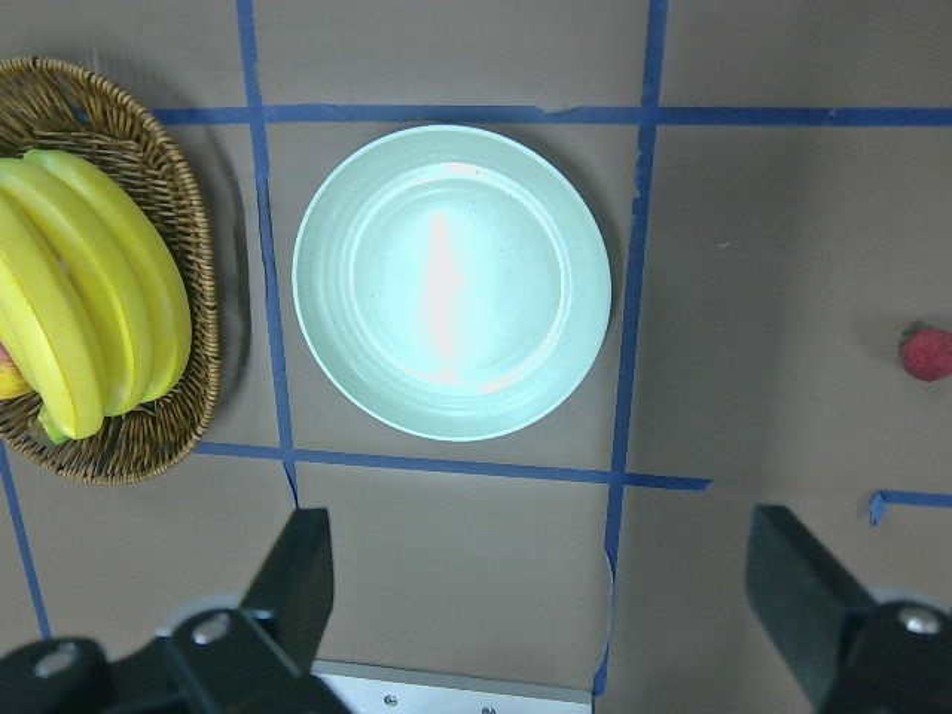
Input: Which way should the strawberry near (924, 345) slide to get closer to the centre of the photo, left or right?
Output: left
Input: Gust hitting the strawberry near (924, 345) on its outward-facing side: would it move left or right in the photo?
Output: left
